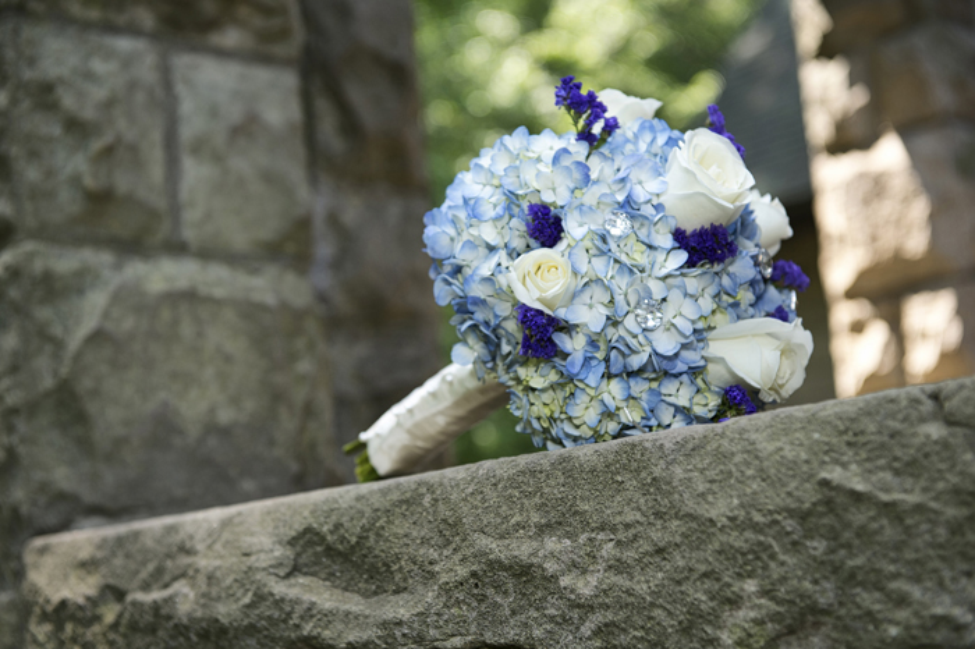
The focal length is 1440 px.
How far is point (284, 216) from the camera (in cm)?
130.1
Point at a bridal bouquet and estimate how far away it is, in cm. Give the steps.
Location: (603, 286)
Edge pixels: (353, 444), (779, 206)
Span in the image = √((779 - 353)² + (444 - 206)²) = 488 px
Physical span ≈ 29.6 cm
Distance = focal length · physical span / span in the image = 1440 · 29.6 / 488 = 87.3 cm
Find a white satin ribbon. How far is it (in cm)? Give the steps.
Location: (431, 418)
Edge pixels: (369, 460), (495, 380)
Span in the image = √((495 - 369)² + (460 - 380)²) = 149 px
Physical span ≈ 10.3 cm
Distance = focal length · physical span / span in the image = 1440 · 10.3 / 149 = 99.5 cm
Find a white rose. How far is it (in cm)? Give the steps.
Location: (759, 355)
Edge pixels: (705, 355), (808, 357)
Span in the image = √((808 - 705)² + (357 - 355)²) = 103 px
Physical span ≈ 6.2 cm
Distance = focal length · physical span / span in the image = 1440 · 6.2 / 103 = 86.7 cm
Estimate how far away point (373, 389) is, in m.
1.403
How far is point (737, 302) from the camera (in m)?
0.888
